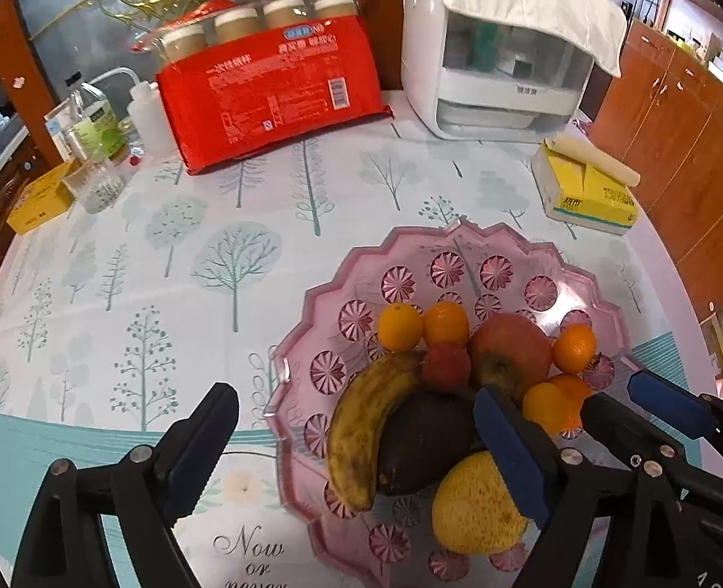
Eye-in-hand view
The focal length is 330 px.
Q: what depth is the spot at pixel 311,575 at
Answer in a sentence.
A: The spot at pixel 311,575 has a depth from the camera of 175 mm.
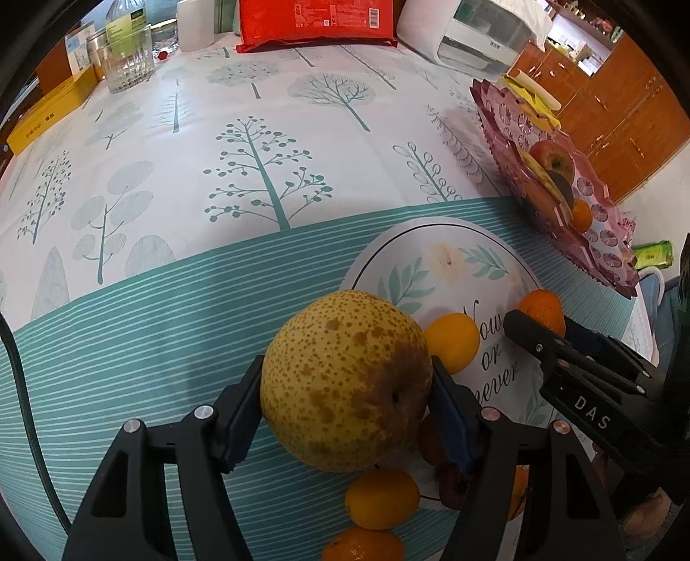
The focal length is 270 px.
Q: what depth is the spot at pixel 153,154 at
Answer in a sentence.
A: The spot at pixel 153,154 has a depth from the camera of 152 mm.
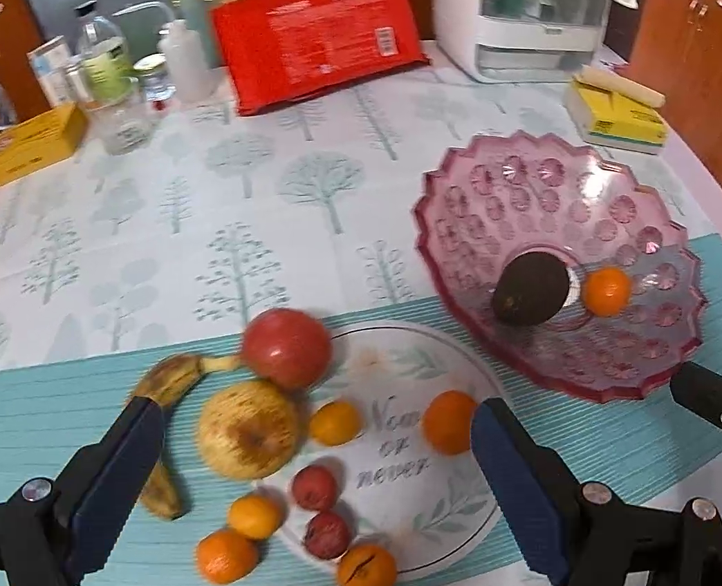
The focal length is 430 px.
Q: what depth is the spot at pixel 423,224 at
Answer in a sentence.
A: The spot at pixel 423,224 has a depth from the camera of 326 mm.
